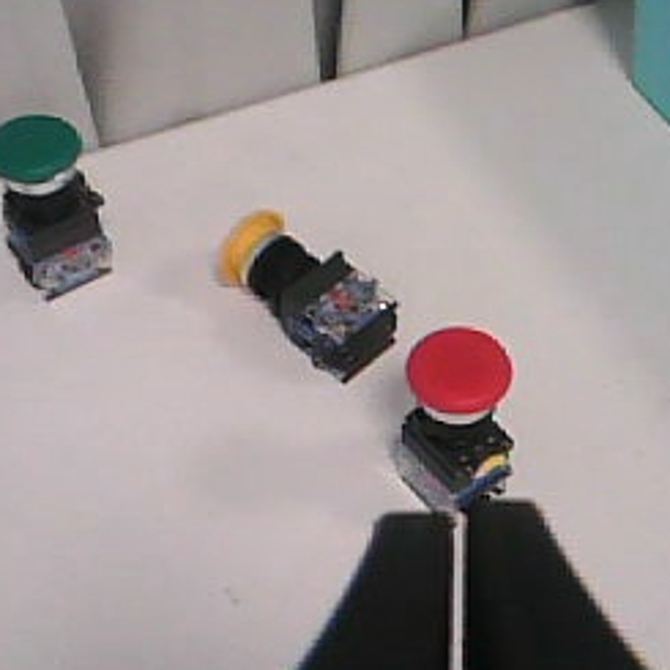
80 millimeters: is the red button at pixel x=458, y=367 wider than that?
no
